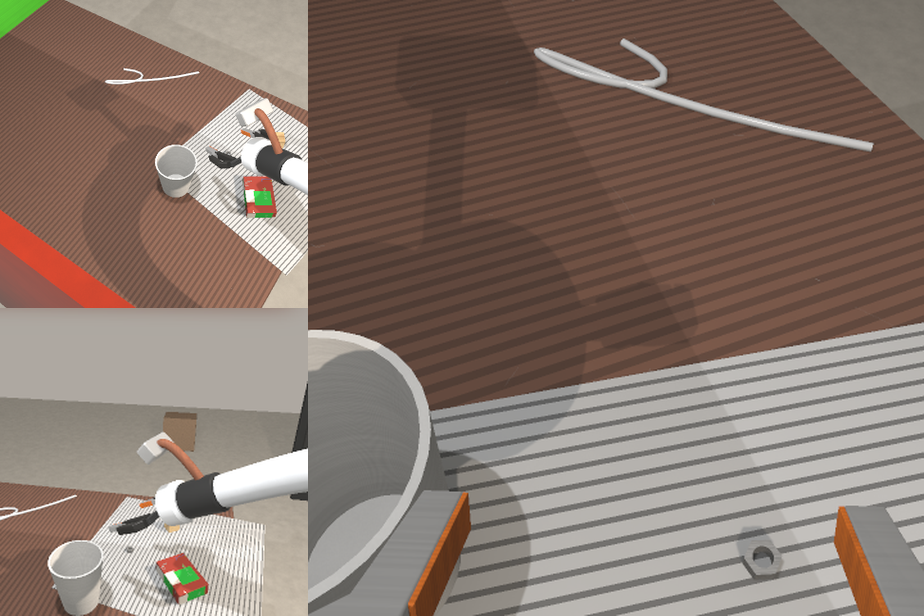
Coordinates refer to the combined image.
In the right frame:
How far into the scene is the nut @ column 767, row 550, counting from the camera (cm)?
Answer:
25.0 cm
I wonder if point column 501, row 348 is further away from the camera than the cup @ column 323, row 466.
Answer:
Yes
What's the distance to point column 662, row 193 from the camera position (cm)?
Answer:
38.6 cm
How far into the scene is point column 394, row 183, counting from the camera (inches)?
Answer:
15.7 in
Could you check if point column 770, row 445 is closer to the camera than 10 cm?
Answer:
No
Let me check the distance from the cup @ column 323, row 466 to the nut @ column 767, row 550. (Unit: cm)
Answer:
17.2 cm
